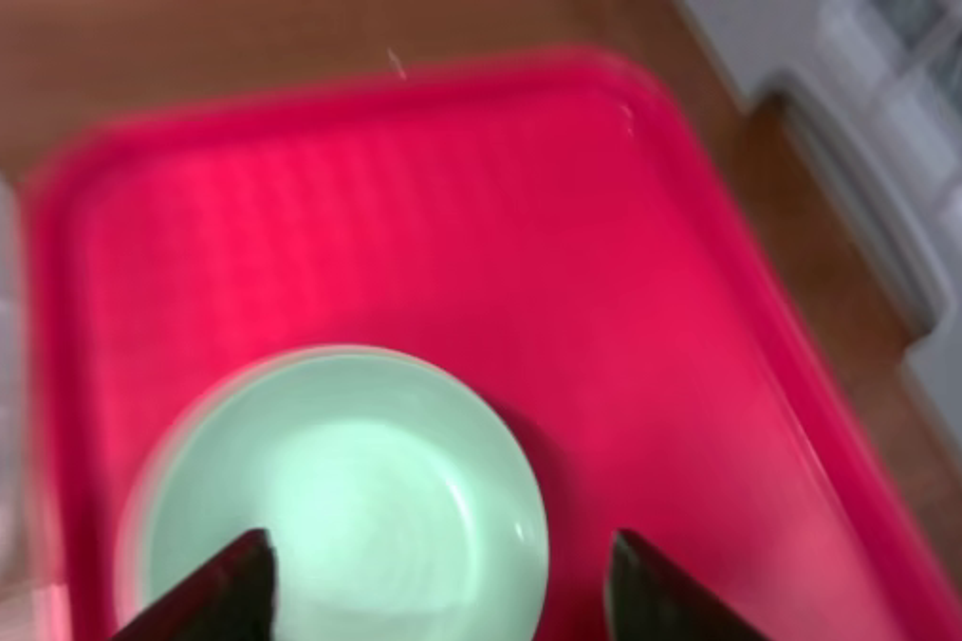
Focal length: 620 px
To center on the pale green bowl seen at x=342, y=452, the arm must translate left.
Only counting the approach direction, the pale green bowl seen at x=342, y=452 is forward of the fingertip plane by 0.116 meters.
